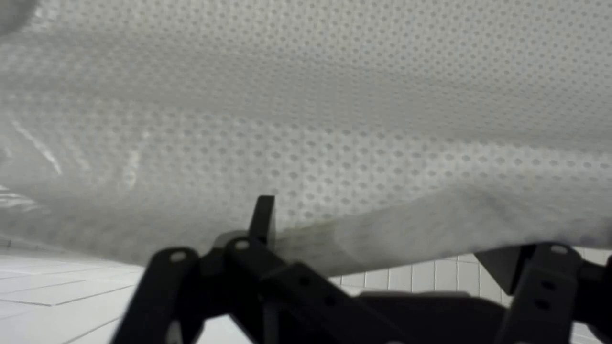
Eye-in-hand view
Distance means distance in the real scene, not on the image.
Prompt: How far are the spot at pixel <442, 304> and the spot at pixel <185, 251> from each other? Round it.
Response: ~7 centimeters

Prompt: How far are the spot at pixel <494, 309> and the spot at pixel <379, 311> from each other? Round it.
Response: ~3 centimeters

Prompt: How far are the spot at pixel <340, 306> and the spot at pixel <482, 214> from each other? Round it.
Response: ~10 centimeters

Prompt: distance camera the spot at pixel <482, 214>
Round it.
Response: ~15 centimeters

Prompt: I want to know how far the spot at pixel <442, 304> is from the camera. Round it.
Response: ~9 centimeters

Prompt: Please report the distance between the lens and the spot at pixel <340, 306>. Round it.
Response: ~8 centimeters

